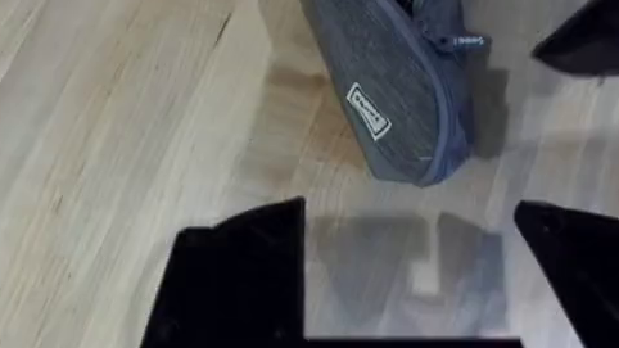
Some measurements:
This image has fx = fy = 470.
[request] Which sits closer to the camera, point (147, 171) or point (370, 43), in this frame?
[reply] Point (370, 43) is closer.
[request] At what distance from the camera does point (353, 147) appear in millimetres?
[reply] 340 millimetres.
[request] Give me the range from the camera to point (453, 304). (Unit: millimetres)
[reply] That's 318 millimetres.
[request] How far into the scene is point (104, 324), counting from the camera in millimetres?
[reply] Depth: 312 millimetres.
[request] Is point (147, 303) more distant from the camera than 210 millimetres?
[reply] yes
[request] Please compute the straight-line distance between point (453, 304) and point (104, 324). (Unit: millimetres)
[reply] Roughly 236 millimetres in a straight line.
